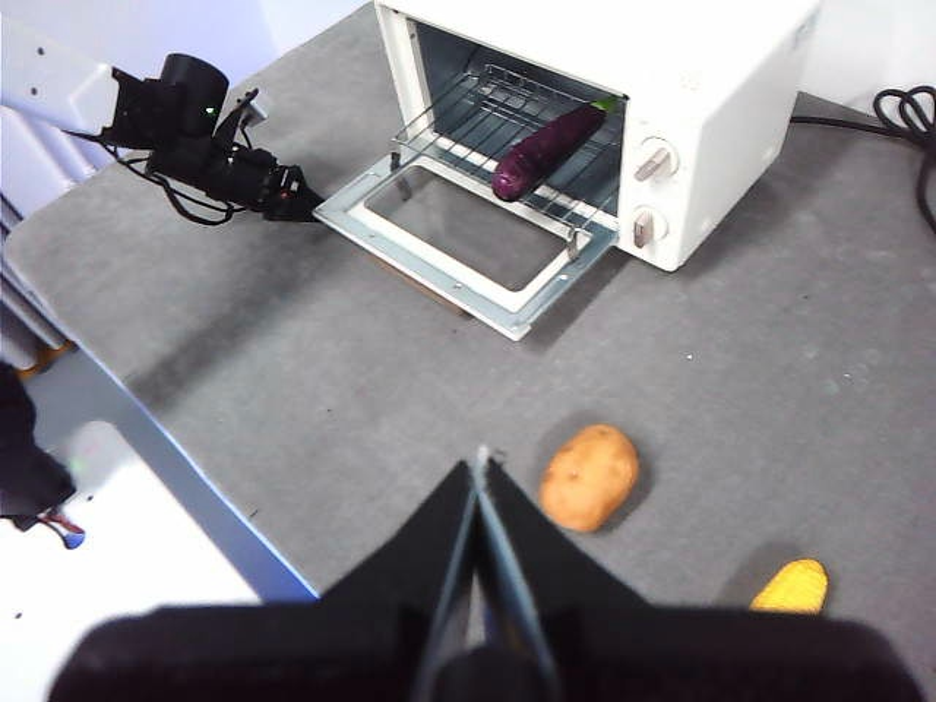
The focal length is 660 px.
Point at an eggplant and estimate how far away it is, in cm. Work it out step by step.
Pixel: (534, 160)
Opposite edges: (541, 129), (566, 159)
Span in the image = √((566 − 541)² + (159 − 129)²) = 39 px
Actual span ≈ 3.8 cm
Depth = focal length × actual span / span in the image = 660 × 3.8 / 39 = 64.3 cm
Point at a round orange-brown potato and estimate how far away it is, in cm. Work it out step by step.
Pixel: (590, 476)
Opposite edges: (559, 449), (619, 505)
Span in the image = √((619 − 559)² + (505 − 449)²) = 82 px
Actual span ≈ 6.1 cm
Depth = focal length × actual span / span in the image = 660 × 6.1 / 82 = 49.1 cm
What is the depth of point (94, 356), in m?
0.685
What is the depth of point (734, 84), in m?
0.506
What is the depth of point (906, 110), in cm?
70.9
